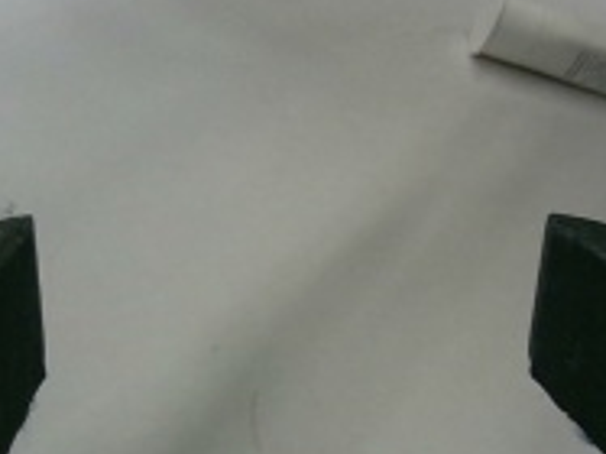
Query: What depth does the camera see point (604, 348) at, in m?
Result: 0.078 m.
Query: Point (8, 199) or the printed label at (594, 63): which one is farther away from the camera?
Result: The printed label at (594, 63).
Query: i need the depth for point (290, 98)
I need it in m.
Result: 0.245 m.
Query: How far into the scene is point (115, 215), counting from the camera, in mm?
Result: 192 mm.
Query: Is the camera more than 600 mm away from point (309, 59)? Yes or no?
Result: No.
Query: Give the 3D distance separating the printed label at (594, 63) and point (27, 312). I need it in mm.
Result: 256 mm.
